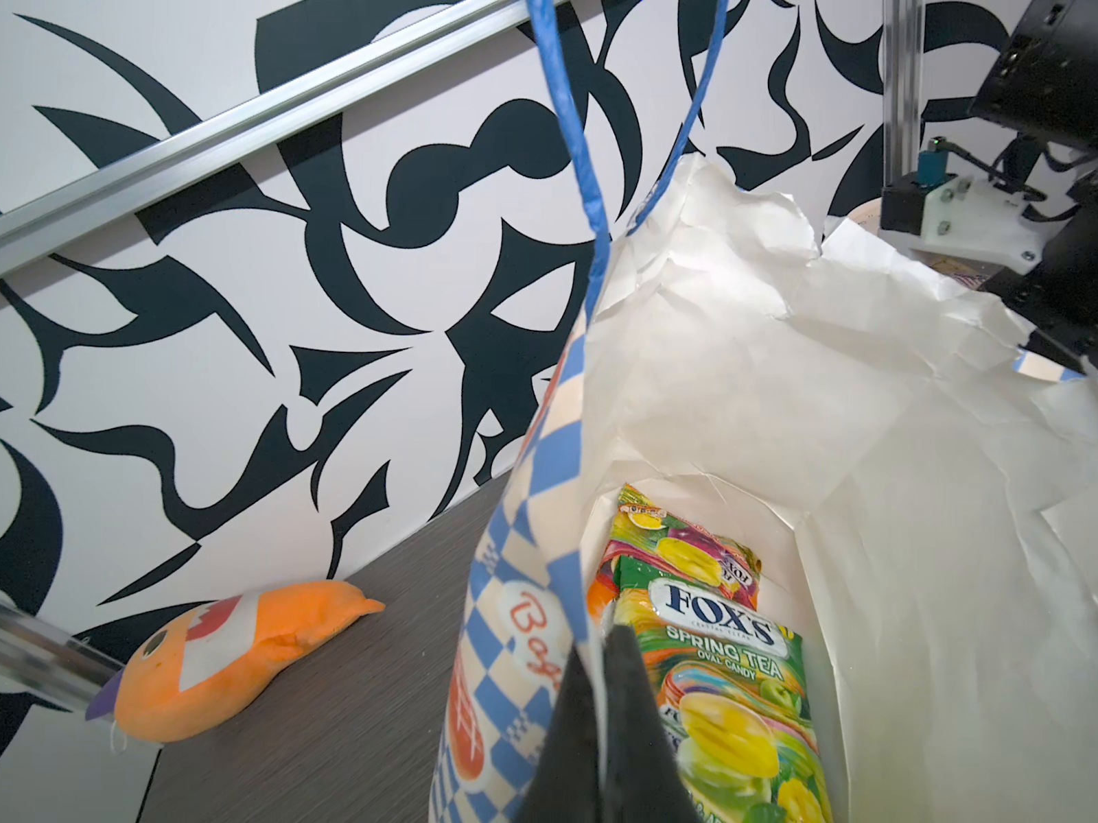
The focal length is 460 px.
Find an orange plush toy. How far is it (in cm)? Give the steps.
Position in the image: (206, 664)
Edge pixels: (196, 608), (258, 694)
Size in the image = sqrt((258 - 196)^2 + (694 - 608)^2) = 106 px
Real size: about 9.6 cm
Depth = focal length * real size / size in the image = 460 * 9.6 / 106 = 41.7 cm
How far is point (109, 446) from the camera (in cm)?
42.7
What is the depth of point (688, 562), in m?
0.257
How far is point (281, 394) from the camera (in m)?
0.476
